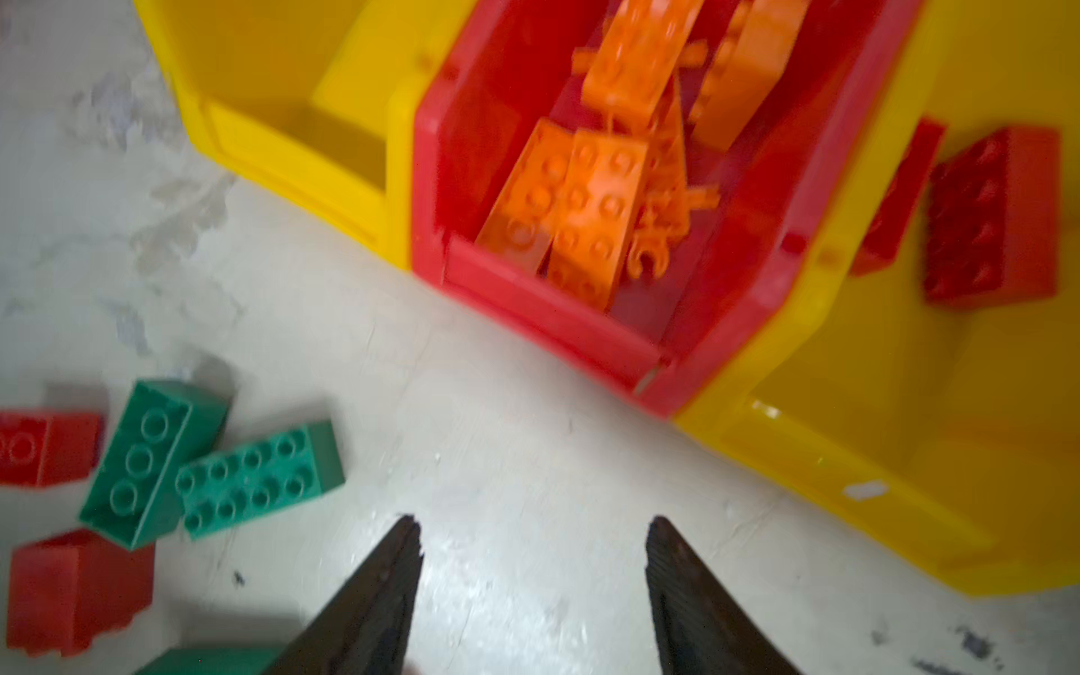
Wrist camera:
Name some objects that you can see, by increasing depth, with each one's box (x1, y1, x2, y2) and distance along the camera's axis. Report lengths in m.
1. red plastic bin: [412, 0, 921, 417]; 0.139 m
2. orange toy figure: [689, 0, 809, 151]; 0.140 m
3. orange toy brick: [547, 130, 649, 312]; 0.153 m
4. orange toy brick: [582, 0, 704, 132]; 0.154 m
5. red toy brick: [850, 119, 946, 276]; 0.155 m
6. orange toy figure: [626, 78, 719, 279]; 0.162 m
7. green toy brick: [176, 421, 344, 539]; 0.171 m
8. orange toy figure: [476, 118, 573, 274]; 0.175 m
9. green toy brick: [79, 380, 228, 550]; 0.176 m
10. yellow plastic bin: [135, 0, 475, 269]; 0.204 m

